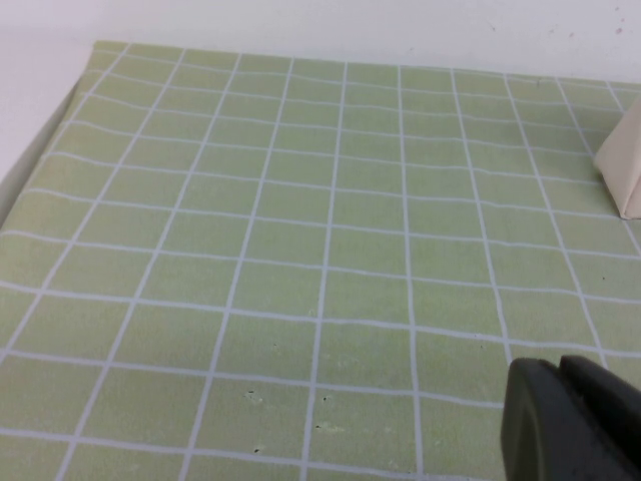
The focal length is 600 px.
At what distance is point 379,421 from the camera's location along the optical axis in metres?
0.290

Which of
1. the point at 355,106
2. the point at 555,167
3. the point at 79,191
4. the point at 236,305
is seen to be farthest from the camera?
the point at 355,106

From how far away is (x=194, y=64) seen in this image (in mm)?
584

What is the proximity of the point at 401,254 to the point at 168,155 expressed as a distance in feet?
0.641

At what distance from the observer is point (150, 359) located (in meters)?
0.310

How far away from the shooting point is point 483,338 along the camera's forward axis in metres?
0.334

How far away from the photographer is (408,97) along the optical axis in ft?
1.829

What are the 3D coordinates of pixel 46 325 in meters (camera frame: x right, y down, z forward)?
(-0.143, 0.041, 0.324)

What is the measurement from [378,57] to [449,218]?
0.270 metres

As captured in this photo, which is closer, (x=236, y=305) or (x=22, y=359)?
(x=22, y=359)

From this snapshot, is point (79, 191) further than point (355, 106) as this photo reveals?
No

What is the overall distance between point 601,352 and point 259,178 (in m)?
0.250

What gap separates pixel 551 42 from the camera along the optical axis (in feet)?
1.991

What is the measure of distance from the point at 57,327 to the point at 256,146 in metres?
0.215

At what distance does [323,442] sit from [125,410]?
0.094 metres

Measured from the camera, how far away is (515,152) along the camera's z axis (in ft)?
1.612

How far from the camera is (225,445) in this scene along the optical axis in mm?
275

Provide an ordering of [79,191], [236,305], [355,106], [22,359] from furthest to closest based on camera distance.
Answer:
[355,106], [79,191], [236,305], [22,359]

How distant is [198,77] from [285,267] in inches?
10.74

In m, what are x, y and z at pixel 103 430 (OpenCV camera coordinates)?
(-0.097, 0.083, 0.278)

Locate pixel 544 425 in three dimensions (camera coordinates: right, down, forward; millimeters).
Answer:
(32, 25, 85)

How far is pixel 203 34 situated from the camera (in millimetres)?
612

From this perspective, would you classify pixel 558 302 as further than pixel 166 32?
No
